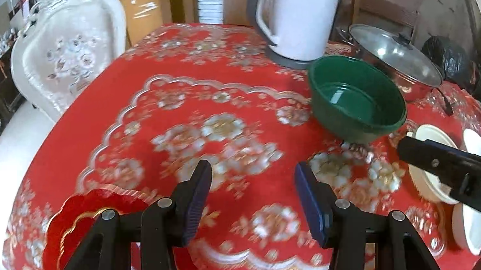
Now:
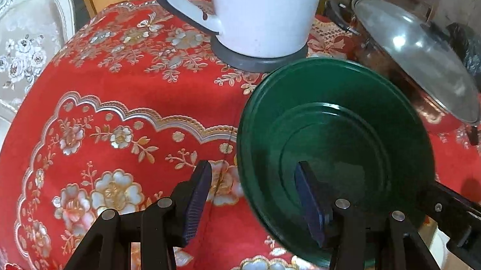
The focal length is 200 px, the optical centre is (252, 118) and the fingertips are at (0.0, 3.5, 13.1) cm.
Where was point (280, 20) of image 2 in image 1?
[311, 38]
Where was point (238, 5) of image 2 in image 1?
[290, 29]
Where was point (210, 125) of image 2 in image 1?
[280, 91]
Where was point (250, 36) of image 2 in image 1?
[296, 47]
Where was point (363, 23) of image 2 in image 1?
[357, 40]
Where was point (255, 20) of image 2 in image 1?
[299, 38]
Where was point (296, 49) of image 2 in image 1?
[319, 56]
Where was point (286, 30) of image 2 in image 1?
[315, 43]
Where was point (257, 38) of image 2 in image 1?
[299, 48]
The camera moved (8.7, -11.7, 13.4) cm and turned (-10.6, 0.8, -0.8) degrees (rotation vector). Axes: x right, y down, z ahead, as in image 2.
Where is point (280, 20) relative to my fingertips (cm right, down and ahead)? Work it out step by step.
Same point in image 1: (311, 38)
Lens distortion: too large to triangulate
Estimated depth ≈ 19.5 cm
Right of the camera ≈ 3.0 cm
Down from the camera ≈ -10.5 cm
Offset = (right, down, depth) - fingertips = (3.0, -10.5, 19.5) - (0.0, 3.5, 13.1) = (3.0, -14.0, 6.4) cm
Would the fingertips close on that exact spot? no
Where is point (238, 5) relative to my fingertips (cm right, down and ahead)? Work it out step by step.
Same point in image 1: (290, 29)
Lens distortion: too large to triangulate
Estimated depth ≈ 18.3 cm
Right of the camera ≈ -1.5 cm
Down from the camera ≈ -11.8 cm
Offset = (right, down, depth) - fingertips = (-1.5, -11.8, 18.3) - (0.0, 3.5, 13.1) = (-1.5, -15.3, 5.2) cm
Would the fingertips close on that exact spot? no
